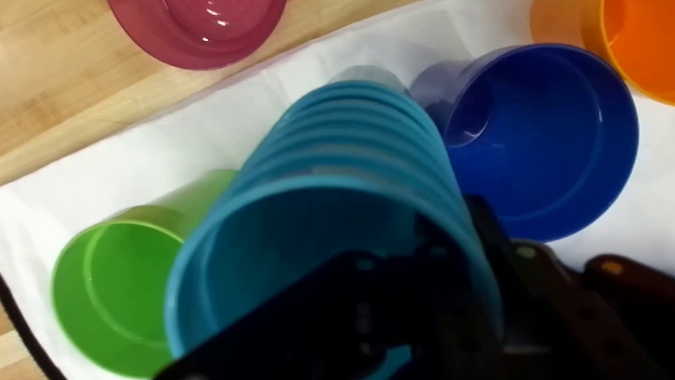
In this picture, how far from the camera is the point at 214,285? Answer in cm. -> 15.9 cm
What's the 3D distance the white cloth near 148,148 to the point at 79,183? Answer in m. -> 0.065 m
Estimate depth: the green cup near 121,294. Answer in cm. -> 31.0 cm
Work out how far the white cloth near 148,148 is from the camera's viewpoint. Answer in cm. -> 39.5 cm
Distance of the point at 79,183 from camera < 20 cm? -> No
